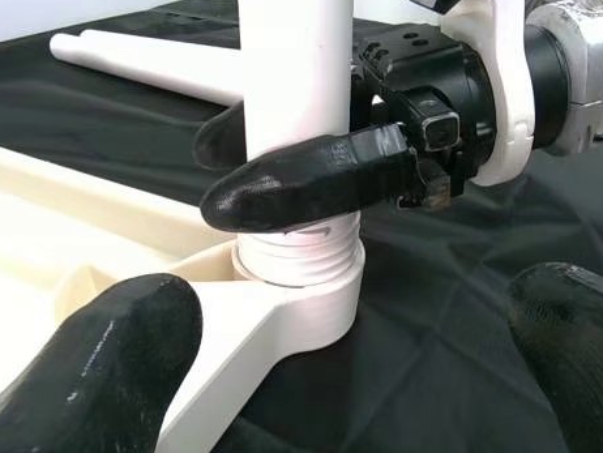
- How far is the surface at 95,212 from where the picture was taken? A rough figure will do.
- 261 mm.
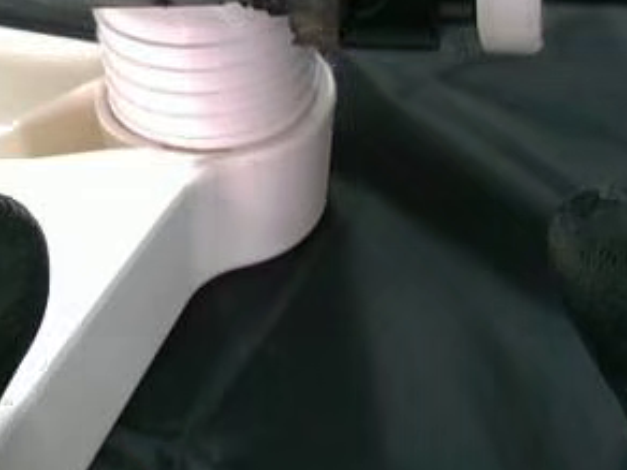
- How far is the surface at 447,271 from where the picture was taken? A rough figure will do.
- 208 mm.
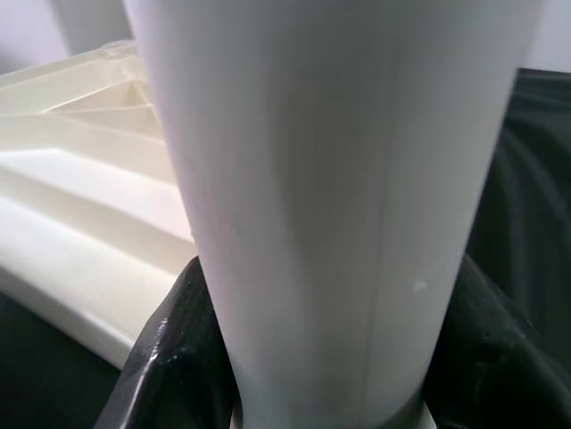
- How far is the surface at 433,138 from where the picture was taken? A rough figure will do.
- 50 mm.
